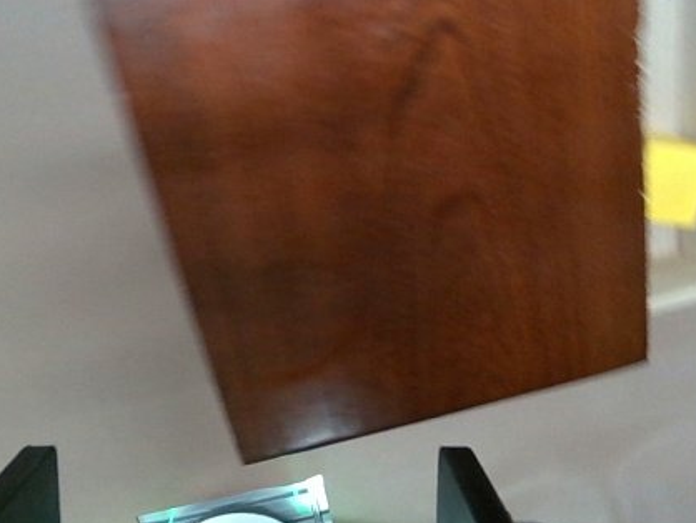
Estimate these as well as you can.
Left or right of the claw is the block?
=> right
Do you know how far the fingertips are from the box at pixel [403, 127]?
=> around 20.2 centimetres
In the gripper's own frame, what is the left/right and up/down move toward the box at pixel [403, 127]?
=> right: 6.7 centimetres and up: 9.3 centimetres
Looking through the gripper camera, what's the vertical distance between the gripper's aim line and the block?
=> up: 6.5 centimetres
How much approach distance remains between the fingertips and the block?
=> around 26.1 centimetres
